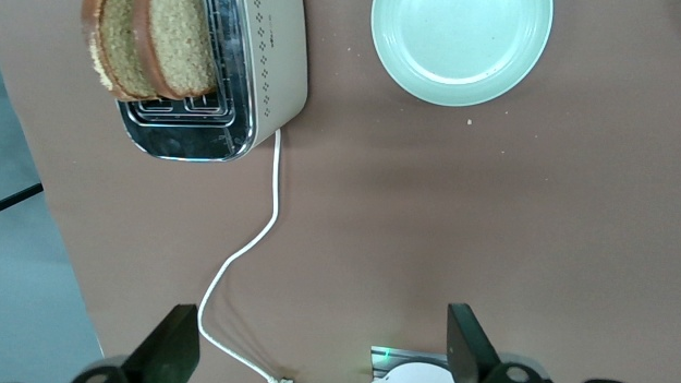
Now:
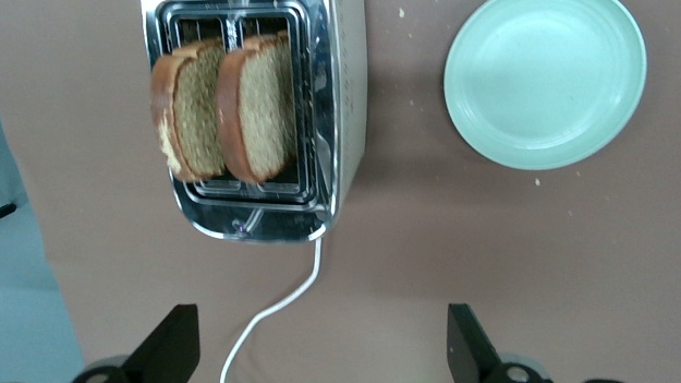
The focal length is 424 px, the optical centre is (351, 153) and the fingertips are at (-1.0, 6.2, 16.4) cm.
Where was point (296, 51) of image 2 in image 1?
out of view
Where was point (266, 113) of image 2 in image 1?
[183, 38]
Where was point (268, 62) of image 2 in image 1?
out of view
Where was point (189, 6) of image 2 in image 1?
out of view
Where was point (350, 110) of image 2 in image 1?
[268, 43]
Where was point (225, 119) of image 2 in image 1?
[139, 37]
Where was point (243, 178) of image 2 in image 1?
[162, 92]
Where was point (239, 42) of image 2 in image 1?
out of view
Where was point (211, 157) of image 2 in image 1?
[145, 81]
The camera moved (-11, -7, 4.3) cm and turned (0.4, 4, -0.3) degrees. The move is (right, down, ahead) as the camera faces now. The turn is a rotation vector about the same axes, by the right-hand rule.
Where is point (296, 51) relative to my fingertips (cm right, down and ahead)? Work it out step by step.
Match in image 1: out of view, so can't triangulate
Estimated depth ≈ 31.0 cm
Right of the camera = (x − centre x) × depth / focal length = (296 − 351) × 31.0 / 424 = -4.0 cm
Down from the camera = (y − centre y) × depth / focal length = (51 − 153) × 31.0 / 424 = -7.5 cm
Offset = (right, down, depth) − fingertips = (-4.0, -7.5, 31.0) − (-1.0, 6.2, 16.4) = (-3.0, -13.7, 14.6) cm
Between the fingers? no
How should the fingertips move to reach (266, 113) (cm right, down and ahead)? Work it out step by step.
Match in image 1: (183, 38)
Lens distortion: small
Corrected for the turn = (183, 38) rotated by (-0.4, -4, 0.3) degrees = (149, 37)
Parallax in x = 149 − 266 = -117 px
Pixels from centre = 149 − 351 = -202 px
Depth = (focal length × move right − pixels from centre × move ahead) / parallax = (424 × (-11) − (-202) × 4.3) / (-117) = (-4664 − (-868.6)) / (-117) = -3795.4 / (-117) = 32.4 cm
Right of the camera = (x − centre x) × depth / focal length = (266 − 351) × 32.4 / 424 = -6.5 cm
Down from the camera = (y − centre y) × depth / focal length = (113 − 153) × 32.4 / 424 = -3.1 cm
Offset = (right, down, depth) − fingertips = (-6.5, -3.1, 32.4) − (-1.0, 6.2, 16.4) = (-5.5, -9.3, 16.0) cm
Between the fingers? no
